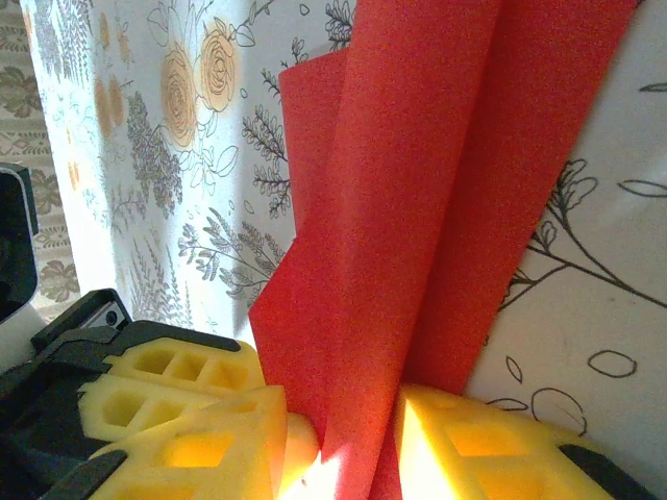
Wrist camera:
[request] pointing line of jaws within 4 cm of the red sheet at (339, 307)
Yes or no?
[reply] Yes
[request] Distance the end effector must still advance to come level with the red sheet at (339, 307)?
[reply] ~0.006 m
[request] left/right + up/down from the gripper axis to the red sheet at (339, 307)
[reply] Left 0.001 m, up 0.023 m
